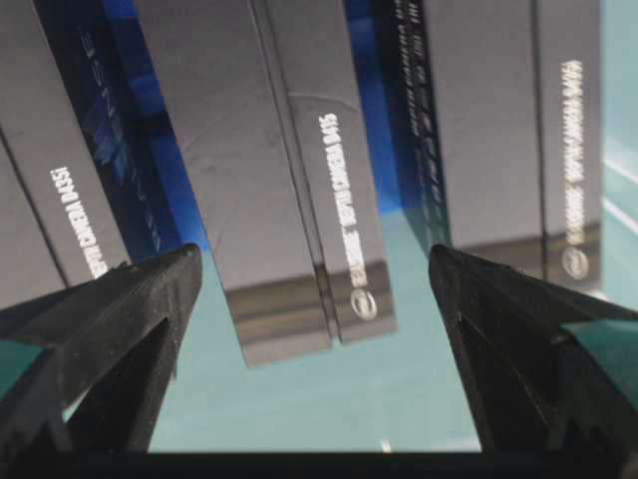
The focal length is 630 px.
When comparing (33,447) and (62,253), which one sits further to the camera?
(62,253)

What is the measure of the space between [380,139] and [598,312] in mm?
186

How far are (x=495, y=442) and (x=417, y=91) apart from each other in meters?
0.120

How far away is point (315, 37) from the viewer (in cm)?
17.4

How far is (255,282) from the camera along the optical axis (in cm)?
20.9

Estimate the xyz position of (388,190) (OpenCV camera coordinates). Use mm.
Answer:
(37, -21, 296)

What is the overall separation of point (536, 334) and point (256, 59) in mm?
110

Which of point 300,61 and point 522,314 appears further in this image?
point 300,61

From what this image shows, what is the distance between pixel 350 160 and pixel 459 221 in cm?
4.2

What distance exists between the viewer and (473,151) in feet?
0.639

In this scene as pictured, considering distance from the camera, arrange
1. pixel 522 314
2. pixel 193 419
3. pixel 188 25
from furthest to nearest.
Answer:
pixel 193 419, pixel 188 25, pixel 522 314

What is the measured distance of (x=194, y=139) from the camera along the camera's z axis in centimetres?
18.4

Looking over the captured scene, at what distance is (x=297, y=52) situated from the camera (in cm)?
17.6

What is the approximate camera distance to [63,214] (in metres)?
0.191

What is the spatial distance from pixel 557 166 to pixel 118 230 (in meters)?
0.139

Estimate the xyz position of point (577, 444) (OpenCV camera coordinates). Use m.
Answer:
(0.038, 0.029, 0.089)

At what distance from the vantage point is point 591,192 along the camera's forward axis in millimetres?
205

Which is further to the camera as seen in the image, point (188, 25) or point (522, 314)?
point (188, 25)

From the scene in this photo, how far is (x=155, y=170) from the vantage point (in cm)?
27.4

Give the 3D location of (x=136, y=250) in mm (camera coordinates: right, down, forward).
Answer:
(-57, 5, 211)

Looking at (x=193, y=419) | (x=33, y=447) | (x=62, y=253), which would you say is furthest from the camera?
(x=193, y=419)

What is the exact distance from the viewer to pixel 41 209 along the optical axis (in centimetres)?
19.0

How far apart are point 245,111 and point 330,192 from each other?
1.42 inches
